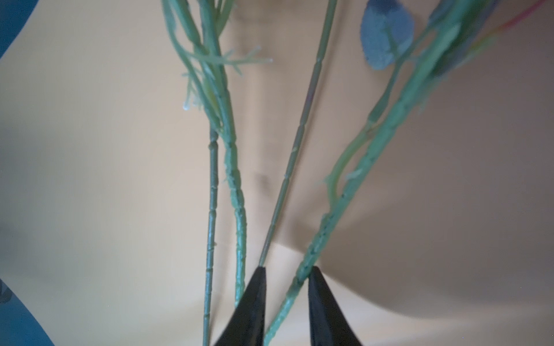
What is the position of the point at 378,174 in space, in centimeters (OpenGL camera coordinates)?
(4.2, -0.2, -8.4)

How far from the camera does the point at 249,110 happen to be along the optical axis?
0.324 ft

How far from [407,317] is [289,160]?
86 millimetres

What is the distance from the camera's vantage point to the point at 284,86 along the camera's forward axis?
0.091 meters

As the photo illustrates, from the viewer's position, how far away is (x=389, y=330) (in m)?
0.091

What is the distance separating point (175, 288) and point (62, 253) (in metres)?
0.164

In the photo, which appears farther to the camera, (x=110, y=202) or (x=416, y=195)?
(x=110, y=202)

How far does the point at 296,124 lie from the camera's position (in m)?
0.092

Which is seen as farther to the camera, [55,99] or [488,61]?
[55,99]

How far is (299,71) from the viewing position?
0.087 m

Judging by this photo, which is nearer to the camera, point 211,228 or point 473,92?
point 473,92

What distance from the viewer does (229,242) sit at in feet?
0.391

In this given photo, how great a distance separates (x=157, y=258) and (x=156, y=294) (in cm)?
3.1

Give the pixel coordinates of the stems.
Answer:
(237,195)

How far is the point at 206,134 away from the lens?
11.1cm

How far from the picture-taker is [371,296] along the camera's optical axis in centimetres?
9.3

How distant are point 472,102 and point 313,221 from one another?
0.075 m

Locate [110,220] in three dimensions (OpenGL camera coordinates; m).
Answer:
(-0.142, -0.041, -0.163)
